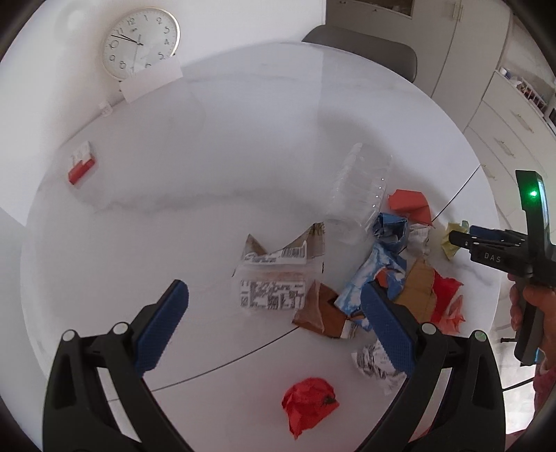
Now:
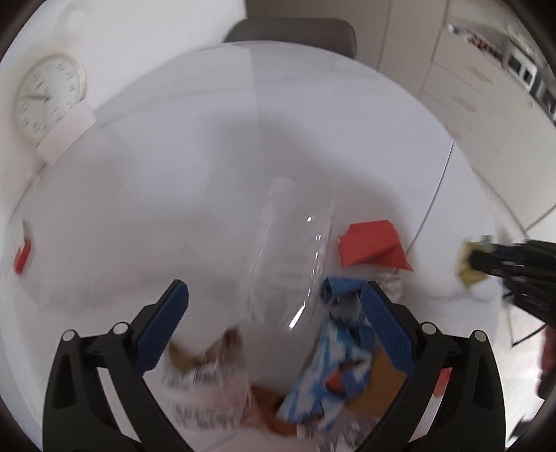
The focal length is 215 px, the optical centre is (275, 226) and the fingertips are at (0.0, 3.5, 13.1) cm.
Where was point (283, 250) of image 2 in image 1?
[356, 187]
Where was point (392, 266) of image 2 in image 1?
[422, 221]
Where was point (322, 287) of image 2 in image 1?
[377, 217]
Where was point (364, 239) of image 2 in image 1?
[405, 198]
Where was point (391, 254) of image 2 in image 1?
[422, 211]
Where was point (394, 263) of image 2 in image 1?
[423, 220]
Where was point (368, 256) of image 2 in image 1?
[407, 207]
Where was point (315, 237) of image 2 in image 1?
[377, 186]
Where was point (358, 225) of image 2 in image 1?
[402, 191]
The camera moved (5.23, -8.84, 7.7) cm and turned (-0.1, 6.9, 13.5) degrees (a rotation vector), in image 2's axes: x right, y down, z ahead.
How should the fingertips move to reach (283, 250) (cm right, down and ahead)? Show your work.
In image 1: (356, 187)
Lens distortion: small
With the camera's turn undone = (356, 187) rotated by (0.1, -6.9, -13.5) degrees = (317, 174)
Parallax in y = 174 - 250 = -76 px
Pixels from centre = 174 - 226 = -52 px
Depth = (focal length * move down - pixels from centre * move ahead) / parallax = (215 * (-8.84) - (-52) * 7.7) / (-76) = (-1900.6 - (-400.4)) / (-76) = -1500.2 / (-76) = 19.7 cm
Right of the camera = (x - centre x) * depth / focal length = (283 - 275) * 19.7 / 215 = 0.7 cm
Down from the camera = (y - centre y) * depth / focal length = (250 - 226) * 19.7 / 215 = 2.2 cm
Offset = (right, down, depth) - fingertips = (0.7, 2.2, 19.7) - (0.0, 3.5, 13.1) = (0.7, -1.3, 6.6) cm
Between the fingers? no
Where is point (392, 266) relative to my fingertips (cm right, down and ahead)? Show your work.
In image 1: (422, 221)
Lens distortion: too large to triangulate
Depth ~ 16.8 cm
Right of the camera ~ 10.5 cm
Down from the camera ~ 3.5 cm
Offset = (right, down, depth) - fingertips = (10.5, 3.5, 16.8) - (0.0, 3.5, 13.1) = (10.5, 0.0, 3.7) cm
Between the fingers? no
